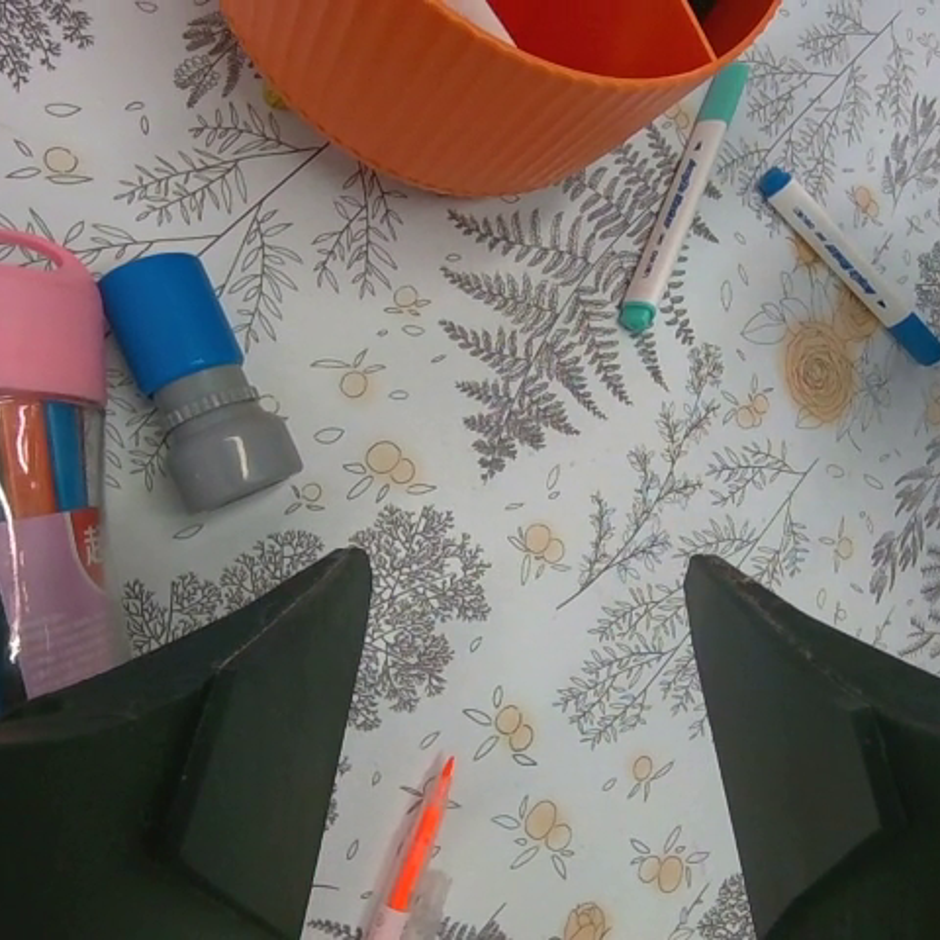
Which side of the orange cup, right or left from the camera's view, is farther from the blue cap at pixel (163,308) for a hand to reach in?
right
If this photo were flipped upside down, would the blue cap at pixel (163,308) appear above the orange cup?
yes
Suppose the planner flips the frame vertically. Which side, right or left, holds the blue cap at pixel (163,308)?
left
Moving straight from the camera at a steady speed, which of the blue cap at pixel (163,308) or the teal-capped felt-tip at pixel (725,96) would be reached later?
the teal-capped felt-tip
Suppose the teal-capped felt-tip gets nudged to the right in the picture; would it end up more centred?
no
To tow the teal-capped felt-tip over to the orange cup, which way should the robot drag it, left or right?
left
